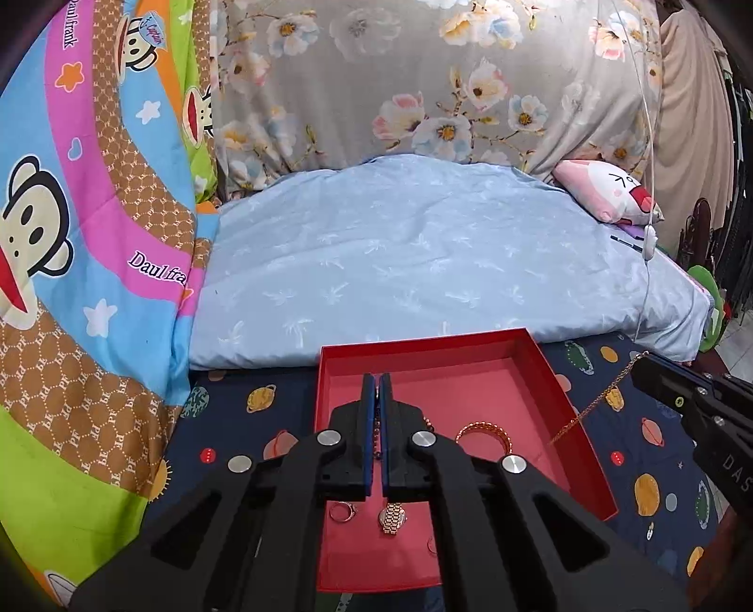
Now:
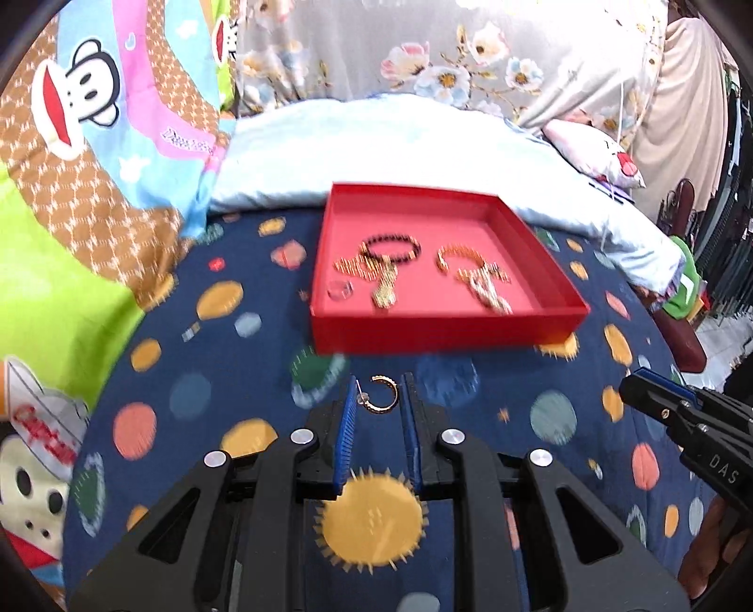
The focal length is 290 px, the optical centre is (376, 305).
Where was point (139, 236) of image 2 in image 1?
[120, 420]
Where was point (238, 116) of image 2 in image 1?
[226, 199]
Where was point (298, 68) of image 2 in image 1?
[284, 137]
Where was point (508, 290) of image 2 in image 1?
hidden
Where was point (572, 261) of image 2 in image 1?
[608, 388]
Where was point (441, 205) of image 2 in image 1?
[456, 353]
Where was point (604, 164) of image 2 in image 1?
[622, 206]
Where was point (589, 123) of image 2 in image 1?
[600, 156]
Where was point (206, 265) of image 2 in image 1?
[197, 457]
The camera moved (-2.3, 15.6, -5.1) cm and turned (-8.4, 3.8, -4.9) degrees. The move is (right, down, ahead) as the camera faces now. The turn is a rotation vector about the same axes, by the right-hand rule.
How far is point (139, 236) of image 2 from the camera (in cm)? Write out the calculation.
Same point in image 1: (120, 420)
Lens distortion: too large to triangulate
Depth ≈ 25.4 cm
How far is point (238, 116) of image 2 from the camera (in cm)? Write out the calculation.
Same point in image 1: (226, 199)
Lens distortion: too large to triangulate
Depth ≈ 81.8 cm
